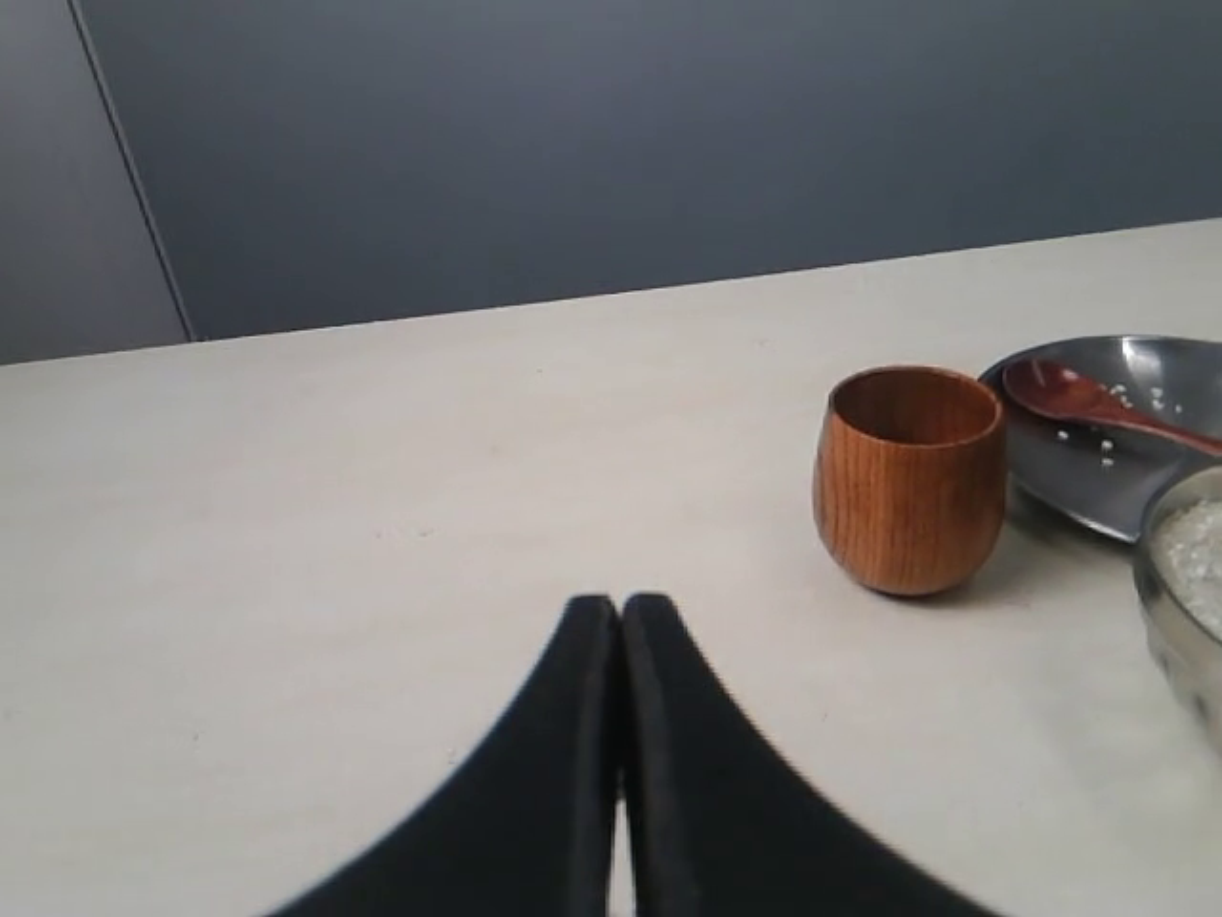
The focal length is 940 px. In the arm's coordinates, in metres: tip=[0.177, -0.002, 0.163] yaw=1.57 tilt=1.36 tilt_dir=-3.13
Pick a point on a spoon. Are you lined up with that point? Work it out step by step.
Spoon: at (1045, 386)
Where the gripper would land, going straight down: below the picture
Gap right in the picture ≈ 0.216 m
Gap up in the picture ≈ 0.338 m
Picture right, in the arm's axes = (cos(yaw), sin(yaw)) = (cos(1.57), sin(1.57)) = (0.001, 1.000)
Picture up, in the arm's axes = (-sin(yaw), cos(yaw)) = (-1.000, 0.001)
Move = gap right × picture right + gap up × picture up = 0.216 × (0.001, 1.000) + 0.338 × (-1.000, 0.001) = (-0.338, 0.216) m
Goal = tip + move = (0.177, -0.002) + (-0.338, 0.216) = (-0.161, 0.214) m
Length of the move = √((-0.338)² + 0.216²) = 0.401 m
Lined up (within 0.02 m)? 0.401 ≥ 0.02, so no
